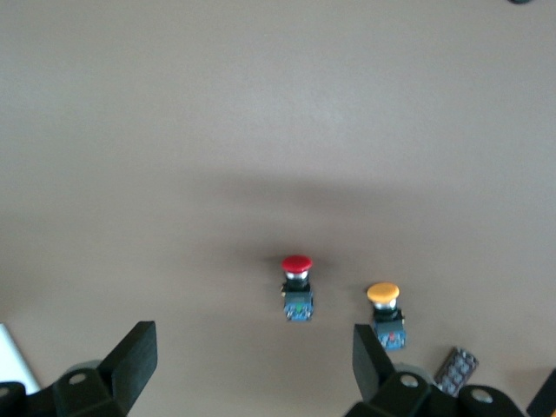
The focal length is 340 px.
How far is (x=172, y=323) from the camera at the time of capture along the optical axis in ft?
1.548

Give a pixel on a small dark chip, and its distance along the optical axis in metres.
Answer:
[455,371], 0.428 metres

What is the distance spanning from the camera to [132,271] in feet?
1.514

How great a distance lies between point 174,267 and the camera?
0.455 m

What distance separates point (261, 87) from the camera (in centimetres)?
40.2

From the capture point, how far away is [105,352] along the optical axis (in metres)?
0.490

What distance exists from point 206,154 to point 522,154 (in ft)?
1.245

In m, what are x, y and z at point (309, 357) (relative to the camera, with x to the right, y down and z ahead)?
(0.041, 0.205, 0.465)

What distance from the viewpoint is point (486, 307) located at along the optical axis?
1.412ft

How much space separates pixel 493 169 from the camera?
1.305ft

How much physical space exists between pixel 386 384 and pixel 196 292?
38.8cm

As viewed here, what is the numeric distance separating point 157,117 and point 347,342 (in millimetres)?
386

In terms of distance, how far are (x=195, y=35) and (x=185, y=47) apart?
1.9 cm

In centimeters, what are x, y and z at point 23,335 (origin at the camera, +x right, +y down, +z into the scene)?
(-38.2, 18.8, 49.6)

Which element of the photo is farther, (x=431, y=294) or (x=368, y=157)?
(x=431, y=294)

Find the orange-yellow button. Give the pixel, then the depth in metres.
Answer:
(382,294), 0.413 metres

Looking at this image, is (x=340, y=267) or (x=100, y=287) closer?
(x=340, y=267)

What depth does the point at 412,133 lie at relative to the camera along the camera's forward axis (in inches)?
15.64

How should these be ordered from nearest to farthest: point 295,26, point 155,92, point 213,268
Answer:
point 295,26
point 155,92
point 213,268
